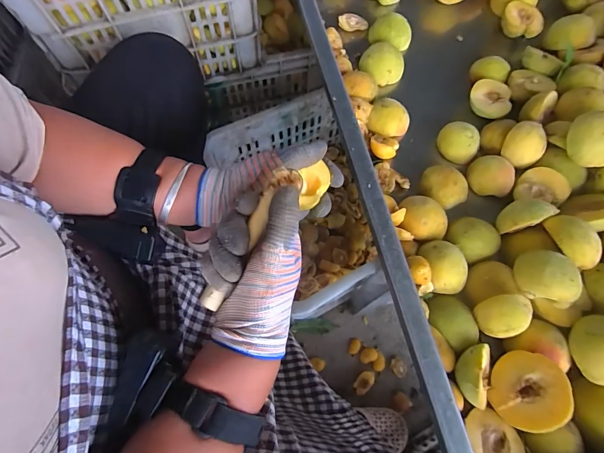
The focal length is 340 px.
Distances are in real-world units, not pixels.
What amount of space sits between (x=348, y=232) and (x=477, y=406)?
0.366 meters

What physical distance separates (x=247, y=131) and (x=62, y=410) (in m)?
0.522

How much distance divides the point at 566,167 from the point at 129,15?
2.037ft

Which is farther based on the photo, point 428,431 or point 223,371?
point 428,431

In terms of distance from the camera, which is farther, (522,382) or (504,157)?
(504,157)

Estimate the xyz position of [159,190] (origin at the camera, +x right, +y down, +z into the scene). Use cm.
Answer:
(-13.8, -3.4, 33.0)

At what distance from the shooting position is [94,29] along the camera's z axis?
48.7 centimetres

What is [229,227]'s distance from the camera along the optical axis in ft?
0.924

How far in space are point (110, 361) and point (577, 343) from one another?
429mm

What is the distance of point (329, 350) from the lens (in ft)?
2.441

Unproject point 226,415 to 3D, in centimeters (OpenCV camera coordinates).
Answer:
(-5.5, 13.7, 24.8)

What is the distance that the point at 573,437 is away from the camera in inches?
12.20

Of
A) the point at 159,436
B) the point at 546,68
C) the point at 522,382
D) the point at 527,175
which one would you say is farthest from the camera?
the point at 546,68

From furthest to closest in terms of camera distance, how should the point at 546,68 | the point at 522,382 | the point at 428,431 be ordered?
the point at 428,431 → the point at 546,68 → the point at 522,382

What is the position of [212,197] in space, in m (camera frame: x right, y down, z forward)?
(-0.088, -0.028, 0.336)

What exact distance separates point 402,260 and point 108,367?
0.282 m

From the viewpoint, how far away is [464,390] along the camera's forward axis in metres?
0.318

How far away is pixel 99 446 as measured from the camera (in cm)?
27.0

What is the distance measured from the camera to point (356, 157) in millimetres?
389

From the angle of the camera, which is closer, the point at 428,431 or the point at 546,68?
the point at 546,68

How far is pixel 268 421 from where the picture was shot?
0.951ft

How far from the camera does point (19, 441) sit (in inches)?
6.59

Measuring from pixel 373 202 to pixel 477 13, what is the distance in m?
0.463
